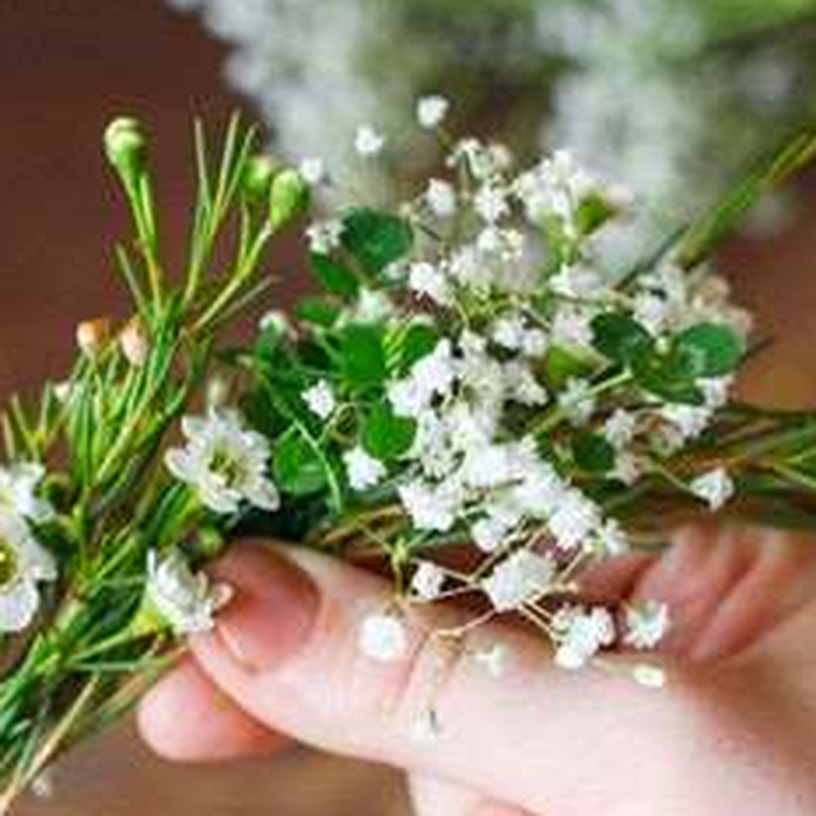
Query: Where along the depth axis is the spot at [313, 393], counting from the camera? Tell me briefly.
Result: 0.558 meters or so.
Query: Compute the norm of the vector from the spot at [313, 393] to the white flower cluster seen at [499, 397]. Tell me briefly.
Result: About 0.025 meters.
Query: 0.3 meters — is the spot at [250, 656] closer than that to the camera?
Result: No
Query: Can you tell how far the white flower cluster seen at [499, 397] is from the camera? Answer in a sentence.
Result: I'd estimate 0.556 meters.
Query: Let me know the depth of the spot at [789, 642]. Tell me briefly.
Result: Roughly 0.637 meters from the viewpoint.
Query: depth from camera for the spot at [376, 677]
Tell me briefly.
Result: Roughly 0.604 meters from the viewpoint.
Query: I'd like to know the distance between the spot at [376, 677] and the spot at [250, 656]. Answer in a sentence.
Result: That's roughly 0.018 meters.
